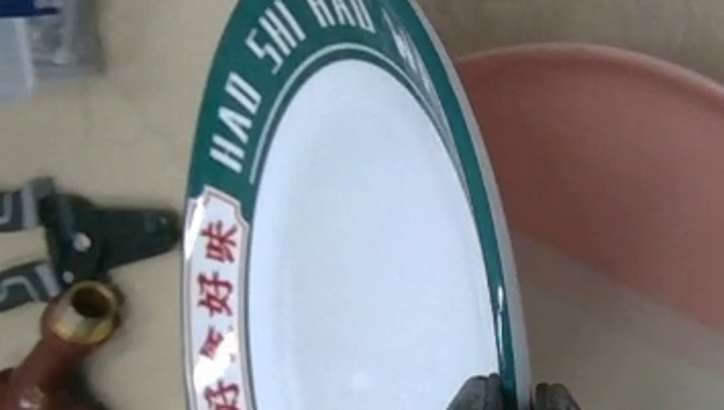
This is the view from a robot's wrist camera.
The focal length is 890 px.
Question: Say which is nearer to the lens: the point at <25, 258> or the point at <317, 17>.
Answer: point at <317, 17>

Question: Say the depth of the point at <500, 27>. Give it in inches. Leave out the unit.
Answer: 9.8

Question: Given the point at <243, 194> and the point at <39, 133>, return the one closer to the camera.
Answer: point at <243, 194>

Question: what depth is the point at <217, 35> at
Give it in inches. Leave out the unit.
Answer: 12.5

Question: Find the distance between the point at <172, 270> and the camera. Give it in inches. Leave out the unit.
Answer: 14.4

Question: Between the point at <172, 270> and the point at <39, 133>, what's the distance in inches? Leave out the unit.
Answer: 3.4

